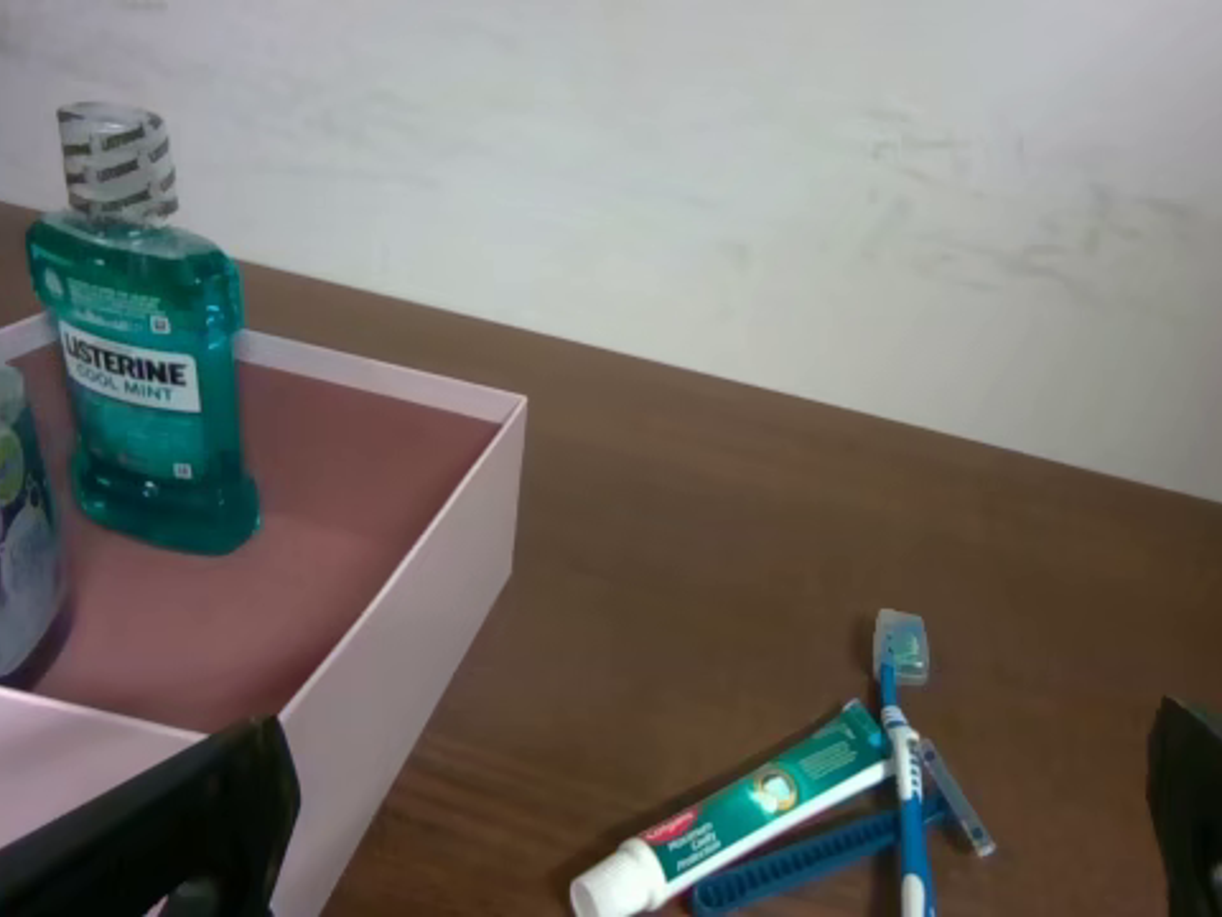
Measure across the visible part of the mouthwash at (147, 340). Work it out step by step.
True span ~ 17.7 cm
Edges: (99, 103), (191, 553)
Span in the image = sqrt((191 - 99)**2 + (553 - 103)**2) = 459 px
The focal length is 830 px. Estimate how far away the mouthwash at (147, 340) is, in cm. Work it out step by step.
Depth = focal length * true span / span in the image = 830 * 17.7 / 459 = 32.0 cm
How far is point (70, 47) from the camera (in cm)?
61.1
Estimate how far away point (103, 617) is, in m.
0.319
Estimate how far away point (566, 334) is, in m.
0.649
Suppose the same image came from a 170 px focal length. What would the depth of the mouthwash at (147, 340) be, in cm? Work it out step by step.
Depth = focal length * true span / span in the image = 170 * 17.7 / 459 = 6.6 cm
